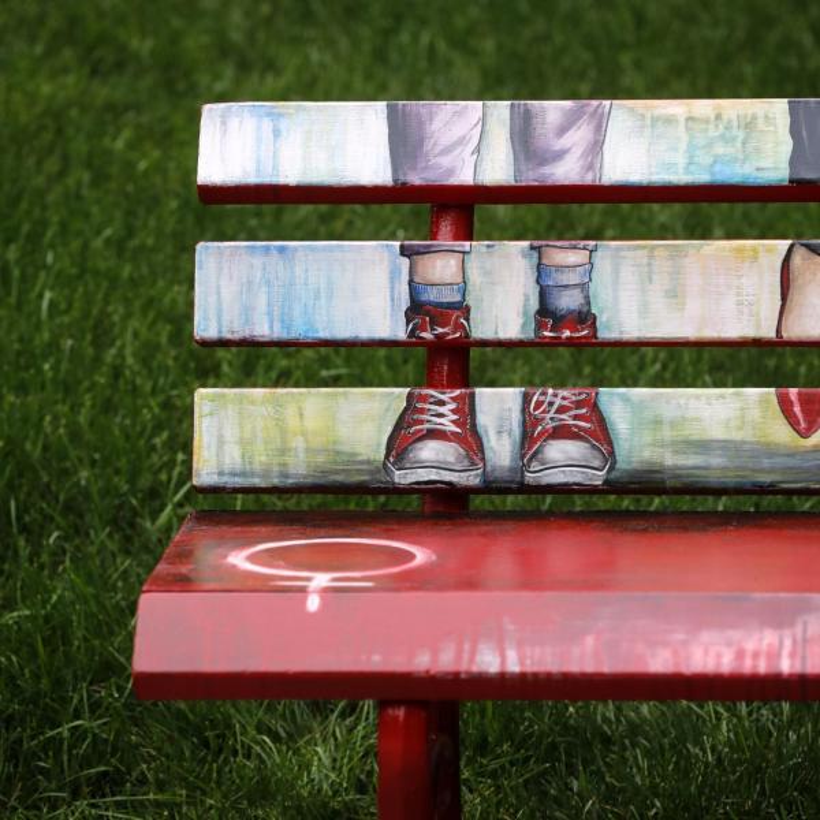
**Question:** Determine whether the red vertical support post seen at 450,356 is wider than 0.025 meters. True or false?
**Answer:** True

